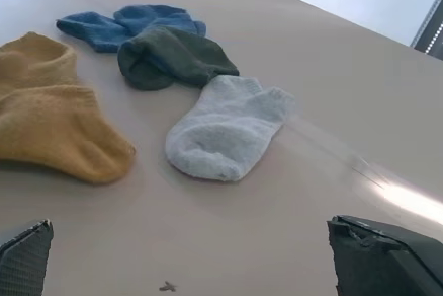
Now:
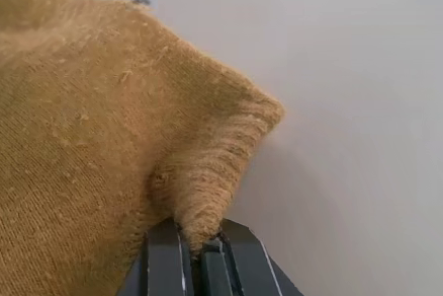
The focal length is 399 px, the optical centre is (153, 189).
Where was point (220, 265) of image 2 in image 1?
on the gripper
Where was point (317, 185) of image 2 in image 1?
out of view
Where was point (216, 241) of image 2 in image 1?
on the gripper
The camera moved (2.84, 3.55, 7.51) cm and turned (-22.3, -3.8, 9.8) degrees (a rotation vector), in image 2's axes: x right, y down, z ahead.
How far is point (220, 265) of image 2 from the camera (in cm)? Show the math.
Match in image 1: it moves with the camera, so can't triangulate
Estimated depth ≈ 7.1 cm
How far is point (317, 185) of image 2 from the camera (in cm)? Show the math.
Match in image 1: out of view, so can't triangulate
Estimated depth ≈ 10.5 cm
